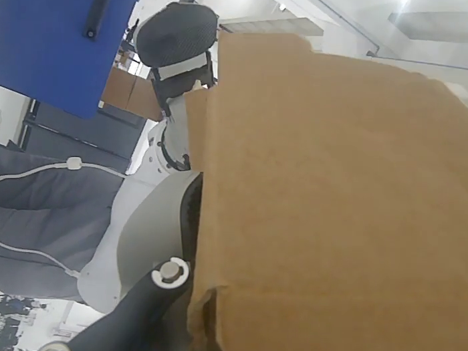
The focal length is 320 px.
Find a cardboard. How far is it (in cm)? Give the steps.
Pixel: (127, 92)
Opposite edges: (130, 111), (142, 78)
Size in the image = sqrt((142 - 130)^2 + (111 - 78)^2) = 35 px
Real size: about 8.1 cm
Distance = focal length * real size / size in the image = 320 * 8.1 / 35 = 74.1 cm
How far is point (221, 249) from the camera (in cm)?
6.9
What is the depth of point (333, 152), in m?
0.091
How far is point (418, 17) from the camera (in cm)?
483.3
